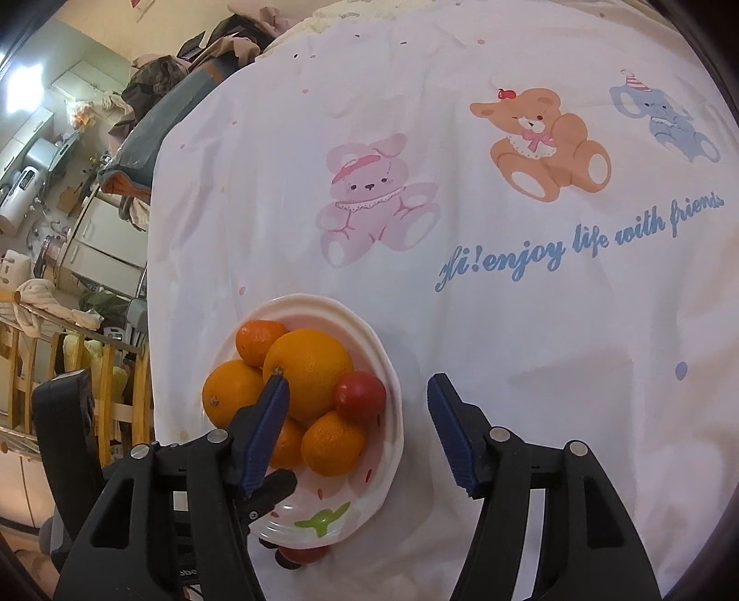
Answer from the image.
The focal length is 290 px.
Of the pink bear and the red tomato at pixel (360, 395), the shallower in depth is the red tomato.
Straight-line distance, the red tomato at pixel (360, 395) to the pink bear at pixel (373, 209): 15.3 centimetres.
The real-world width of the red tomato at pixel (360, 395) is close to 3.0 centimetres.
